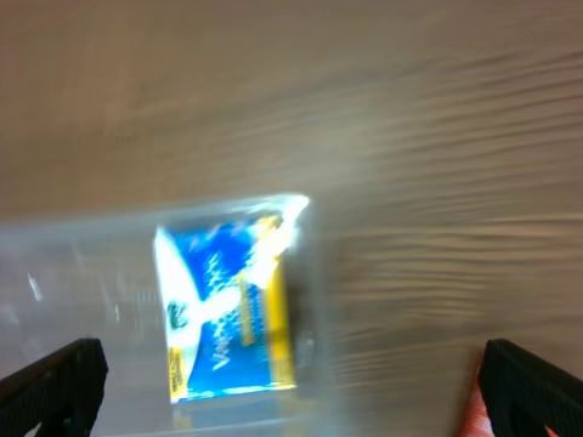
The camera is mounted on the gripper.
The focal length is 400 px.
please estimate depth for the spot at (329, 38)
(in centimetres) 28.3 cm
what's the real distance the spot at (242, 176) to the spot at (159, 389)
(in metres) 0.167 m
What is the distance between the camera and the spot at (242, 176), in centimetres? 28.5 cm
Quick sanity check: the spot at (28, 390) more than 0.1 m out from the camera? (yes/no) no
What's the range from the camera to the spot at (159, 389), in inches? 11.3 in
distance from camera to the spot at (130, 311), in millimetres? 288 mm
